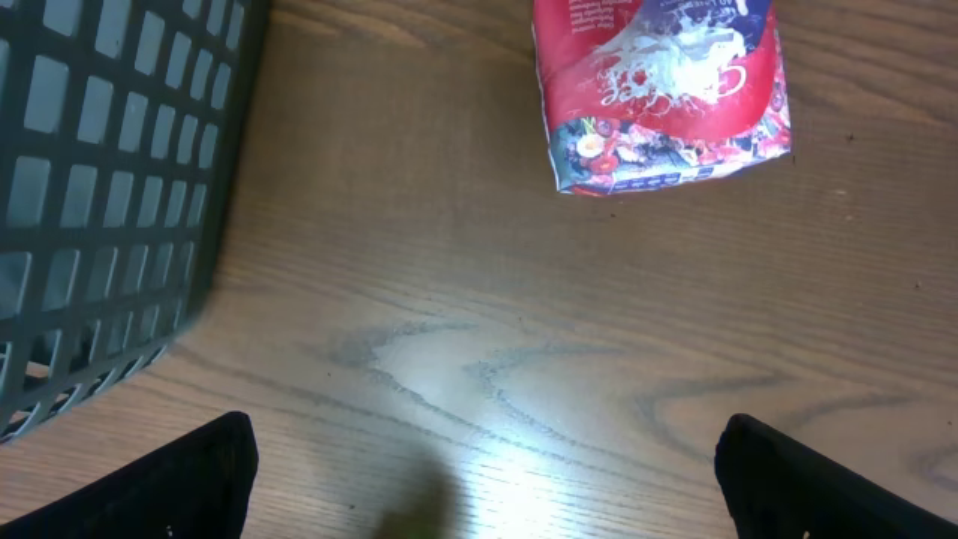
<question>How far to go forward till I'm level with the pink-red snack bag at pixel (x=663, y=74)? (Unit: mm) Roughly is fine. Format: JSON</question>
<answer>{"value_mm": 212}</answer>
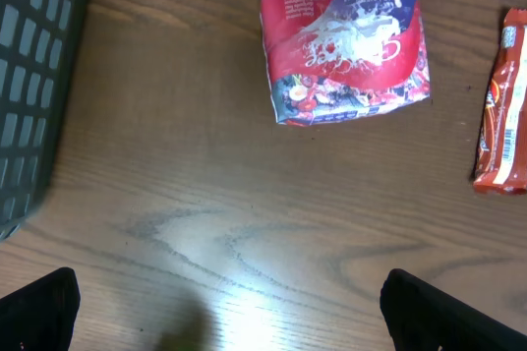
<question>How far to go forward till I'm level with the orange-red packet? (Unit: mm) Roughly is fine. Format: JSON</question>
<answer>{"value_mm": 211}</answer>
